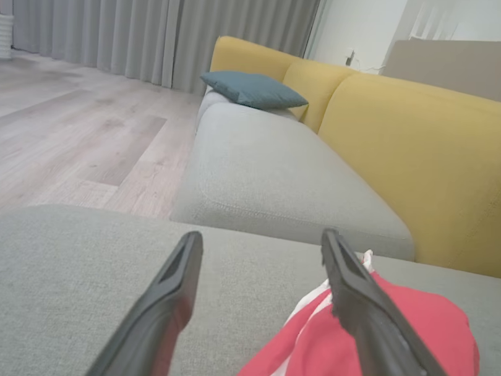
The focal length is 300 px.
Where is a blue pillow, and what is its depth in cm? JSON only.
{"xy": [255, 91], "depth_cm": 160.1}
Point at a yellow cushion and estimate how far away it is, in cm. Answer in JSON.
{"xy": [486, 171], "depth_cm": 63.4}
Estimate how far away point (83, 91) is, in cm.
230.9
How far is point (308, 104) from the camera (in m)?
1.796
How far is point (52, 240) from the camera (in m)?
0.341
